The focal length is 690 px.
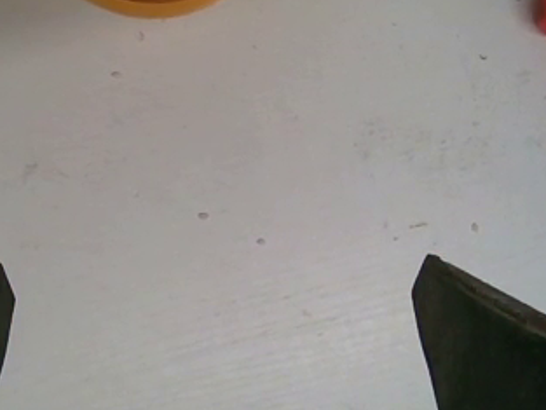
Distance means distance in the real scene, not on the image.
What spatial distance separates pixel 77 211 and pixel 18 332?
66mm

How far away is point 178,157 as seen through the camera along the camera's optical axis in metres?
0.334

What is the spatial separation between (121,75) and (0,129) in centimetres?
6.4

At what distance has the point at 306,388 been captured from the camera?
0.365 meters

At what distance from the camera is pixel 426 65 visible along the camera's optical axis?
361 millimetres

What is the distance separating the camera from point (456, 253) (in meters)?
0.377

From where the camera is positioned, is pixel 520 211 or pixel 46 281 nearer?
pixel 46 281

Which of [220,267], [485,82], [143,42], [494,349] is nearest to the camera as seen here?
[494,349]

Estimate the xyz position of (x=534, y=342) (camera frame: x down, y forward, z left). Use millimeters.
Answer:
(19, 103, -36)

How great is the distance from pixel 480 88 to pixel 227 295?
0.553 ft

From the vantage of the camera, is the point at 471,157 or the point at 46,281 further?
the point at 471,157

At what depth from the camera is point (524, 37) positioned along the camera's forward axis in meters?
0.372

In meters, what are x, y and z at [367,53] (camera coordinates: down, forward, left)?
(-0.077, 0.352, -0.047)

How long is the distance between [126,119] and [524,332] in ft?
0.823

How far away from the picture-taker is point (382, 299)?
0.370m

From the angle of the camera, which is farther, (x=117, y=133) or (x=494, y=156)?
(x=494, y=156)

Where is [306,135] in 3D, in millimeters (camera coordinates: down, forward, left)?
(-35, 349, -16)

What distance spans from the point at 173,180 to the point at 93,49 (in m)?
0.075

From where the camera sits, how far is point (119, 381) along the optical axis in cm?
34.0

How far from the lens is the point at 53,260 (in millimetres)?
324

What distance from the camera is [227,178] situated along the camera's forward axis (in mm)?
342

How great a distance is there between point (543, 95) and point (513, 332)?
11.80 inches

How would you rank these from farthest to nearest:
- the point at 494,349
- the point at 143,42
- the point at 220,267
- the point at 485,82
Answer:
1. the point at 485,82
2. the point at 220,267
3. the point at 143,42
4. the point at 494,349
